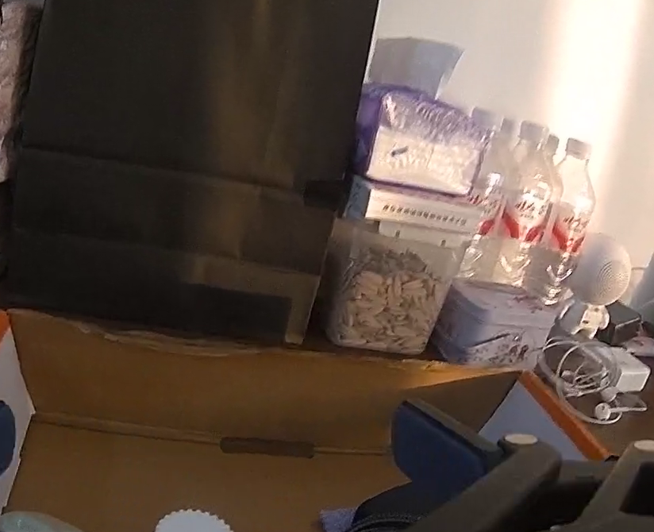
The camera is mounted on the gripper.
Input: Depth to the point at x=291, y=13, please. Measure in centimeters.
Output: ~42.1cm
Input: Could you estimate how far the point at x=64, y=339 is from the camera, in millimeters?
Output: ~293mm
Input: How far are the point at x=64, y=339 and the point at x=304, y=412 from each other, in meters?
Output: ~0.146m
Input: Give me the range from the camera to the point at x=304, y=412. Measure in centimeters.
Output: ~34.7cm
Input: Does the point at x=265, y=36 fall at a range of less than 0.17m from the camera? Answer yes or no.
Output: No
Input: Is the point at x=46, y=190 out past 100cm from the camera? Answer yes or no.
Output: No
